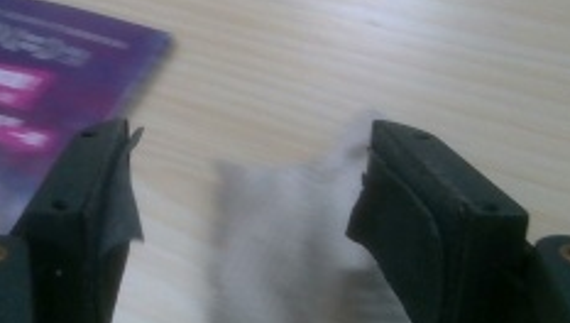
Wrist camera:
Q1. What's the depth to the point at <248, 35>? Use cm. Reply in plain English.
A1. It's about 24.3cm away.

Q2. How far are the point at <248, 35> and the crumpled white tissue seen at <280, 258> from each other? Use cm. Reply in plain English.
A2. 11.0cm

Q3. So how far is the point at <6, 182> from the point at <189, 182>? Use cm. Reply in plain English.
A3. roughly 6.9cm

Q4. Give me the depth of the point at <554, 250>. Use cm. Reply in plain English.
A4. Estimated at 7.3cm.

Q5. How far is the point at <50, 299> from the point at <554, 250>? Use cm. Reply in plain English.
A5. It's about 6.4cm.

